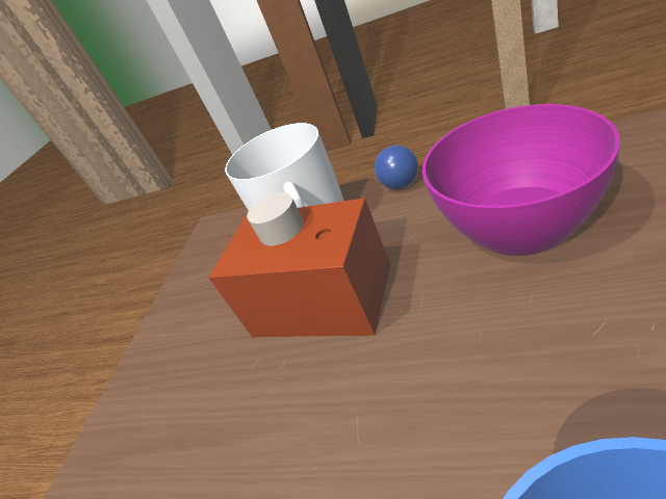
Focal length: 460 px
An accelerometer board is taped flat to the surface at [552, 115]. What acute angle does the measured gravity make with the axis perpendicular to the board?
~84°
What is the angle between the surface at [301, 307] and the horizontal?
~90°
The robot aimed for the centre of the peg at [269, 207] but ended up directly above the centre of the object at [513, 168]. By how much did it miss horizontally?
~17.5 cm
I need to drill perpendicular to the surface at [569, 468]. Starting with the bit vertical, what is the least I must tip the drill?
~83°
